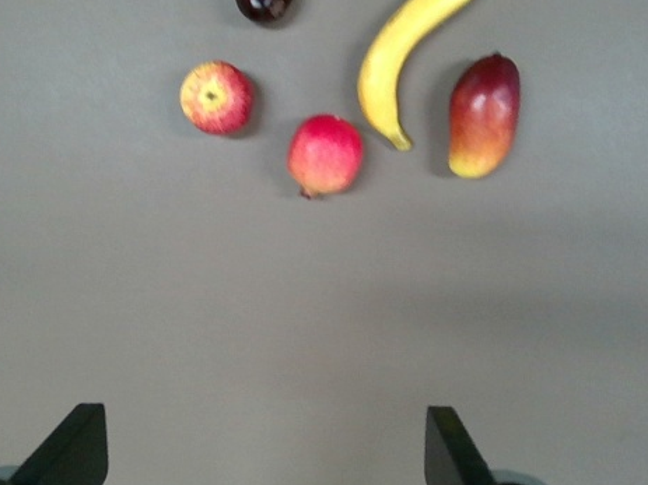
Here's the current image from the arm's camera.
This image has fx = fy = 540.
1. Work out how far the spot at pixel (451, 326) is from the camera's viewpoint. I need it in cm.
approximately 61.9 centimeters
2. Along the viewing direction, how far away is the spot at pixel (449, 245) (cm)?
approximately 60.3 centimeters
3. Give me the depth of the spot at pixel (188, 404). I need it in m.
approximately 0.645 meters
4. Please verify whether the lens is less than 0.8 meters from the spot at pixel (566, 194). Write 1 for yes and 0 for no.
1
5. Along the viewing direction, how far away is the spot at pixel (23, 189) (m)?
approximately 0.602 meters
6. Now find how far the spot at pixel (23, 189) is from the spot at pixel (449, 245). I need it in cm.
approximately 48.7 centimeters
